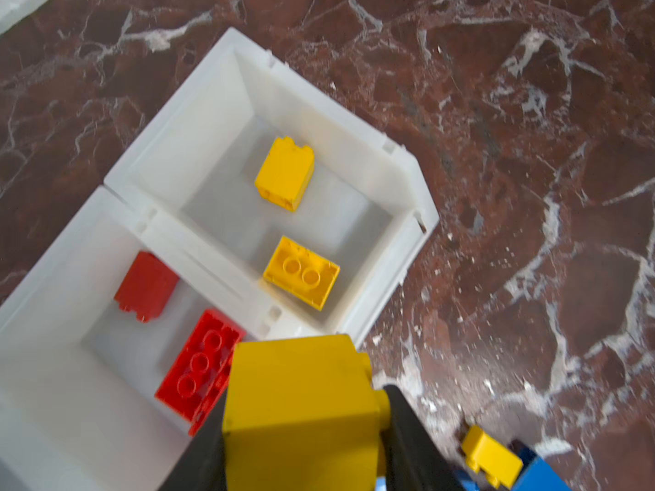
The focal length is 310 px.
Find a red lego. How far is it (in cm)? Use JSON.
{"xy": [146, 290], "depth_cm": 23.0}
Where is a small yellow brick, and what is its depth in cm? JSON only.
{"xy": [487, 455], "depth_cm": 21.4}
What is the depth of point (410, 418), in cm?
7.7
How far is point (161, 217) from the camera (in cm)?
17.7
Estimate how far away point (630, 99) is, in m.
0.272
